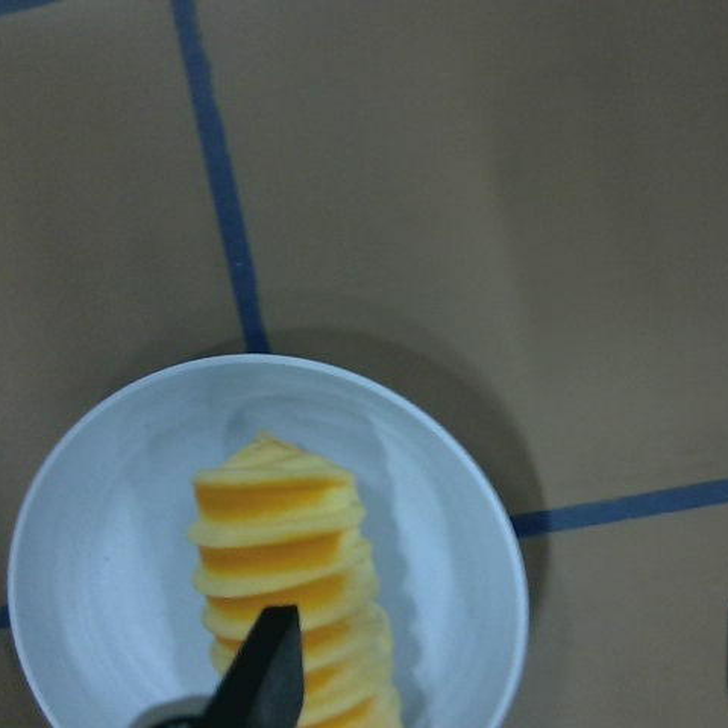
- Going 30 cm along the direction the fingers point: short of the plate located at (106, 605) still? True or false?
- False.
- Tell me whether the plate is left or right of the end effector. Tell me briefly.
- Hmm, left.
